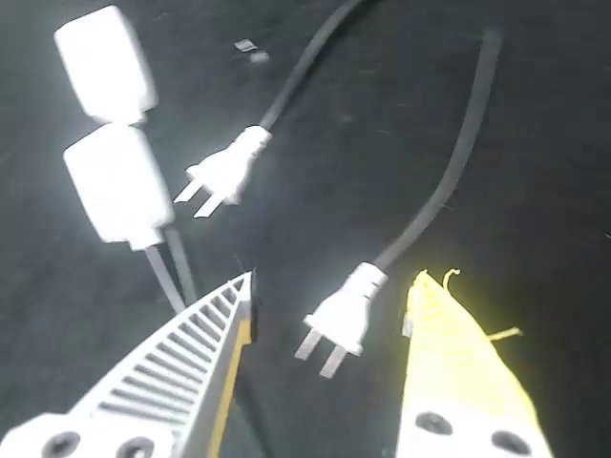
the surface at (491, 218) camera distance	19.8 centimetres.
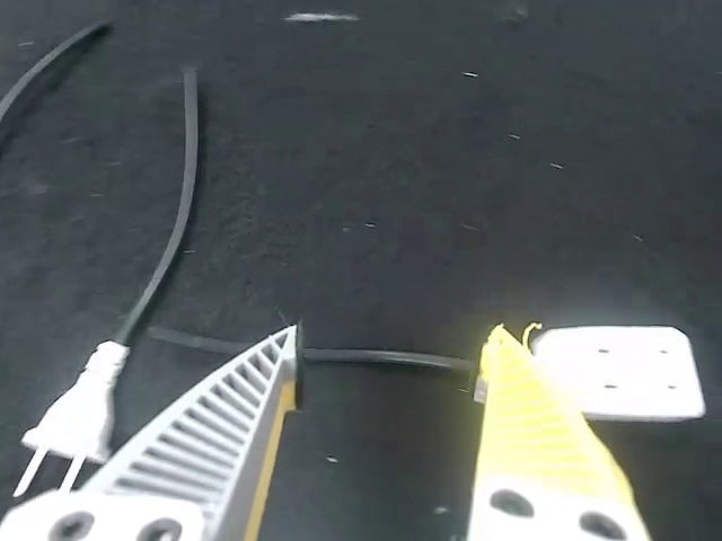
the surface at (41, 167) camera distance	22.0 centimetres.
